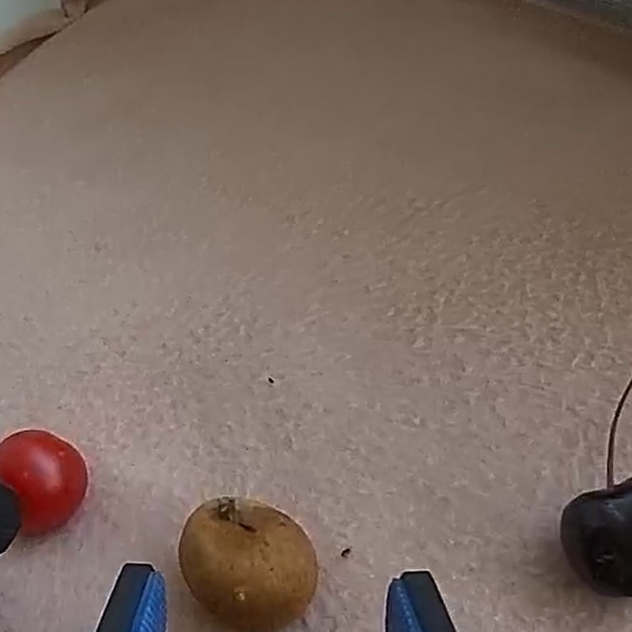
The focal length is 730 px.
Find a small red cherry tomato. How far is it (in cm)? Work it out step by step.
Position in the image: (35, 466)
Edges: (16, 432), (67, 520)
Apparent size = sqrt((67 - 16)^2 + (520 - 432)^2) = 102 px
Physical size: about 2.5 cm
Depth = focal length * physical size / apparent size = 730 * 2.5 / 102 = 17.9 cm
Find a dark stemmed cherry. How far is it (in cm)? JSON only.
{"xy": [618, 535], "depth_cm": 12.9}
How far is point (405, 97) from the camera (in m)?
0.232
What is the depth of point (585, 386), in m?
0.166
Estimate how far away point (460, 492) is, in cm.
15.9
